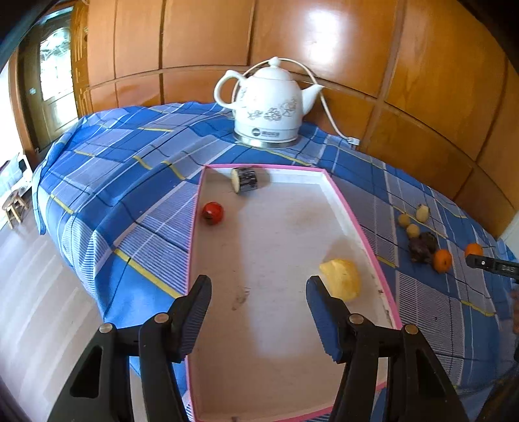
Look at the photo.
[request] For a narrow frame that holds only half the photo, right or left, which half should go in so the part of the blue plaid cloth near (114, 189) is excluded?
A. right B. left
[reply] A. right
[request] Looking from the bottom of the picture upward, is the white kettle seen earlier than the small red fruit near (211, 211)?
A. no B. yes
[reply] A. no
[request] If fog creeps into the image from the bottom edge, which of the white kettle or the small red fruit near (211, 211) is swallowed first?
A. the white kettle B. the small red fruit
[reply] B. the small red fruit
